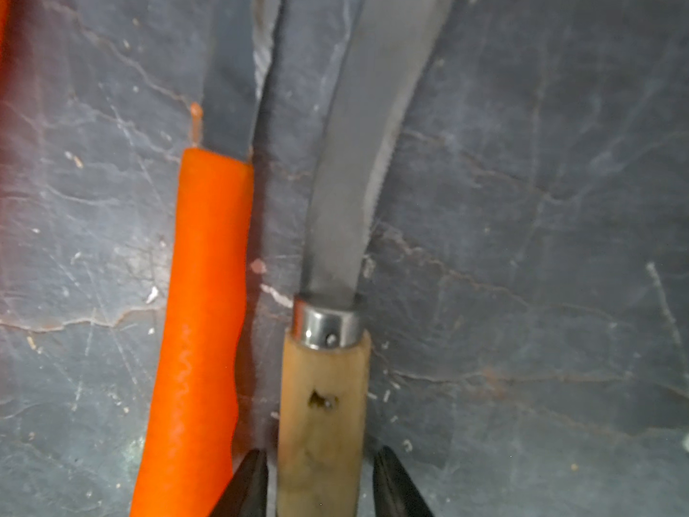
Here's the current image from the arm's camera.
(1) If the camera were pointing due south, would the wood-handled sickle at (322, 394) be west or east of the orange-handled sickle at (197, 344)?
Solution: West
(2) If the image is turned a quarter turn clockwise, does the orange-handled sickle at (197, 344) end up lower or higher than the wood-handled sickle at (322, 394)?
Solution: Higher
